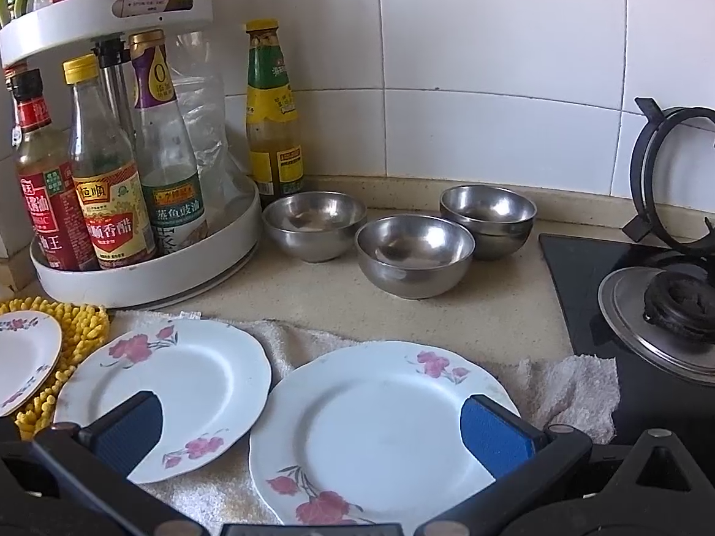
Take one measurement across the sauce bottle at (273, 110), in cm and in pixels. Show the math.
True span ≈ 6.0 cm
Edges: (246, 114), (295, 108)
Span in the image = √((295 − 246)² + (114 − 108)²) = 49 px
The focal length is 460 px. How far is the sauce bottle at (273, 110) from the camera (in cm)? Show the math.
Depth = focal length × true span / span in the image = 460 × 6.0 / 49 = 56.3 cm
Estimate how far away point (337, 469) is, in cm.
26.9
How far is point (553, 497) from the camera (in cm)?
6.8
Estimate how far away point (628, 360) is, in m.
0.319
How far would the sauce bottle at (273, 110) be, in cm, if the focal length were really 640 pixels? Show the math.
Depth = focal length × true span / span in the image = 640 × 6.0 / 49 = 78.4 cm
